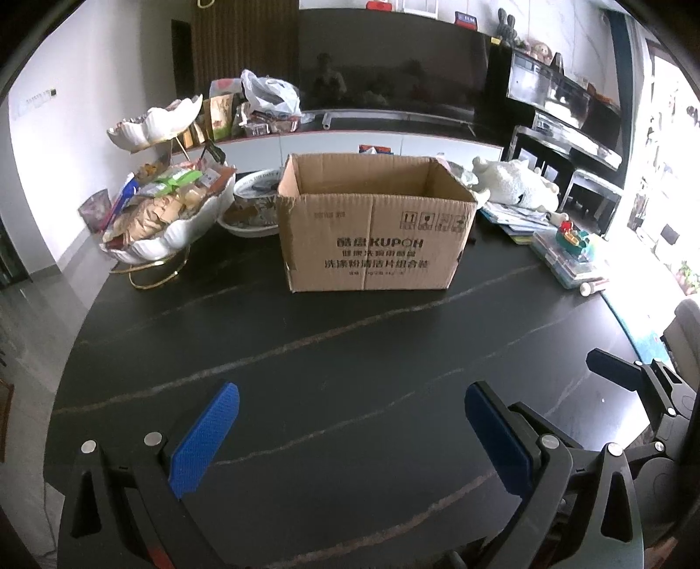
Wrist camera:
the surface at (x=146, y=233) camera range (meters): 0.30
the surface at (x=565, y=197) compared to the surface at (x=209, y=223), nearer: surface at (x=209, y=223)
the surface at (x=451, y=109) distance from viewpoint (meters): 1.36
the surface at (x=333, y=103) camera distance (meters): 1.29
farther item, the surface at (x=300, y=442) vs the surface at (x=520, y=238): surface at (x=520, y=238)
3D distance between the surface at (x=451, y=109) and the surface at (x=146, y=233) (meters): 1.85
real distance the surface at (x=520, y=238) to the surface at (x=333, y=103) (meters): 1.41
